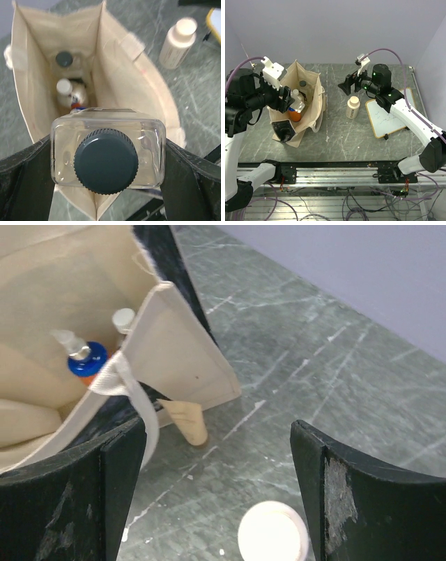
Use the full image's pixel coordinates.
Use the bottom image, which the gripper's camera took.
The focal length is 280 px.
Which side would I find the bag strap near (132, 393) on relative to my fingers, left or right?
Hmm, left.
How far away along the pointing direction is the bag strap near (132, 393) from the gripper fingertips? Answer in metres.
Estimated 0.059 m.
